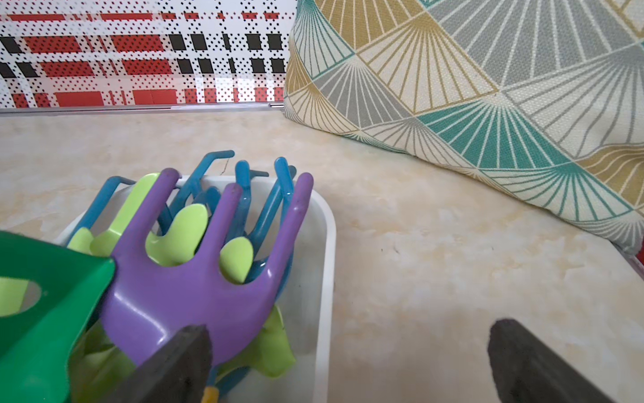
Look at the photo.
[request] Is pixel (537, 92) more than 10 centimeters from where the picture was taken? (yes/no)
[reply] Yes.
